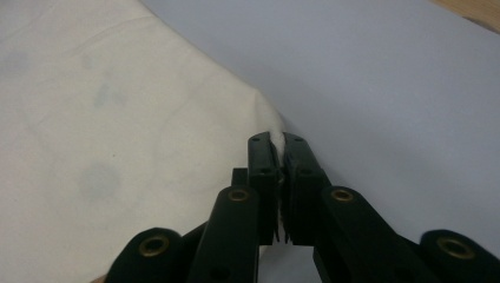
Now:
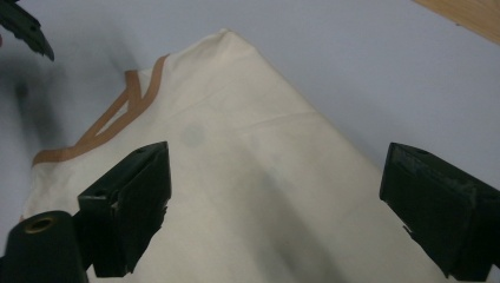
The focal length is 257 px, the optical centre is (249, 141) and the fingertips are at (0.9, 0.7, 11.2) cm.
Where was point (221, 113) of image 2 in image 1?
[51, 38]
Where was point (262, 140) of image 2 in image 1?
[93, 58]
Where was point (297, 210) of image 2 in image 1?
[126, 120]
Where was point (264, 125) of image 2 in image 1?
[95, 40]
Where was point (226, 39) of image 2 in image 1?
out of view
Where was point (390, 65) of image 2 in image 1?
out of view
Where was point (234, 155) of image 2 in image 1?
[63, 79]
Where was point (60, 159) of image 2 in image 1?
out of view
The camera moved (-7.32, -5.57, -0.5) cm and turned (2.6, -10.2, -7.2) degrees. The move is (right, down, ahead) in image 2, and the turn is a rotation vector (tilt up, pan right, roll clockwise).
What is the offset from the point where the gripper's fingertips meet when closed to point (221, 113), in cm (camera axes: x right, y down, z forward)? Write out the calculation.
Same point in image 1: (51, 38)
Lens distortion: small
Without the rotation = (51, 38) rotated by (-2.6, 10.2, 7.2) degrees = (130, 43)
Shift in x = 130 - 221 = -91 px
Pixels from centre = 130 - 249 = -119 px
Depth = (focal length * move right - pixels from centre * move ahead) / shift = (257 * (-7.32) - (-119) * (-0.5)) / (-91) = (-1881.24 - 59.5) / (-91) = -1940.74 / (-91) = 21.3 cm
Right of the camera = (x - centre x) * depth / focal length = (221 - 249) * 21.3 / 257 = -2.3 cm
Down from the camera = (y - centre y) * depth / focal length = (113 - 141) * 21.3 / 257 = -2.3 cm
Offset = (right, down, depth) - fingertips = (-2.3, -2.3, 21.3) - (0.9, 0.7, 11.2) = (-3.2, -3.0, 10.1) cm
Would closing now pinch that exact spot? no
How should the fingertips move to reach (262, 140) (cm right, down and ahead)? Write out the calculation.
Same point in image 1: (93, 58)
Lens distortion: small
Without the rotation = (93, 58) rotated by (-2.6, 10.2, 7.2) degrees = (161, 62)
Shift in x = 161 - 262 = -101 px
Pixels from centre = 161 - 249 = -88 px
Depth = (focal length * move right - pixels from centre * move ahead) / shift = (257 * (-7.32) - (-88) * (-0.5)) / (-101) = (-1881.24 - 44) / (-101) = -1925.24 / (-101) = 19.1 cm
Right of the camera = (x - centre x) * depth / focal length = (262 - 249) * 19.1 / 257 = 1.0 cm
Down from the camera = (y - centre y) * depth / focal length = (140 - 141) * 19.1 / 257 = -0.1 cm
Offset = (right, down, depth) - fingertips = (1.0, -0.1, 19.1) - (0.9, 0.7, 11.2) = (0.1, -0.8, 7.9) cm
Would closing now pinch that exact spot? no
